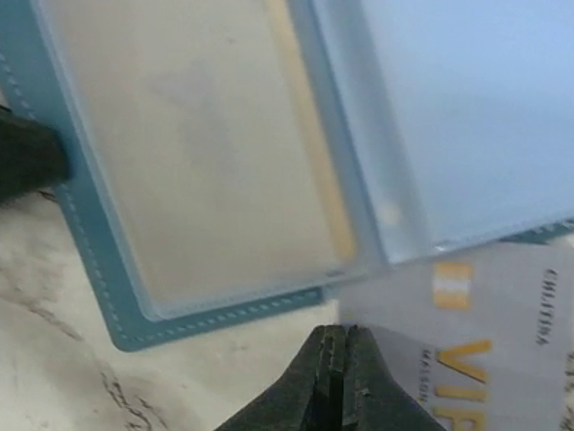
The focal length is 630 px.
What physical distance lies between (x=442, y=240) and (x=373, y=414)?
6.1cm

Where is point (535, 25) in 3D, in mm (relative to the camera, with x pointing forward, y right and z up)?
(124, 50, 38)

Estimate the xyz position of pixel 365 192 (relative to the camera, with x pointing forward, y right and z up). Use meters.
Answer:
(0.142, 0.018, 0.005)

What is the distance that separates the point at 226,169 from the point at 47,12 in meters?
0.056

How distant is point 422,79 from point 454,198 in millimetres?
26

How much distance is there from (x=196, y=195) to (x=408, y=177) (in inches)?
2.04

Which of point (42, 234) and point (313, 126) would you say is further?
point (42, 234)

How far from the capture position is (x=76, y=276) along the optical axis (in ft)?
0.568

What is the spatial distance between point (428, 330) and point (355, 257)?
0.080 feet

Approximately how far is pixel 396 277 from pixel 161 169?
62mm

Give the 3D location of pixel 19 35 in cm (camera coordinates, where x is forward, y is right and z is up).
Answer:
(16.1, -6.2, 4.2)

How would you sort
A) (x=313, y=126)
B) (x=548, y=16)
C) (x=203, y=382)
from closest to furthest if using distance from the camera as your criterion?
1. (x=548, y=16)
2. (x=313, y=126)
3. (x=203, y=382)

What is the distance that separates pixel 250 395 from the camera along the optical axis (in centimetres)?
16.2

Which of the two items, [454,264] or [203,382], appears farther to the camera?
[203,382]

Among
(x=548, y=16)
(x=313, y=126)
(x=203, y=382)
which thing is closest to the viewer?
(x=548, y=16)

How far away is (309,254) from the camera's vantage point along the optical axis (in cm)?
15.0

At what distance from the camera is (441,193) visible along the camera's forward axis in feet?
0.448

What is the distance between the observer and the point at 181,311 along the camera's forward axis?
0.537 ft

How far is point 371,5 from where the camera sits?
0.439 feet

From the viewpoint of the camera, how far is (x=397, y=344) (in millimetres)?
148

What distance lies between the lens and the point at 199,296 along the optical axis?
0.161 meters

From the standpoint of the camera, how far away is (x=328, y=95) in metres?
0.141

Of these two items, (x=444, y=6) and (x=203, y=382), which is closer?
(x=444, y=6)
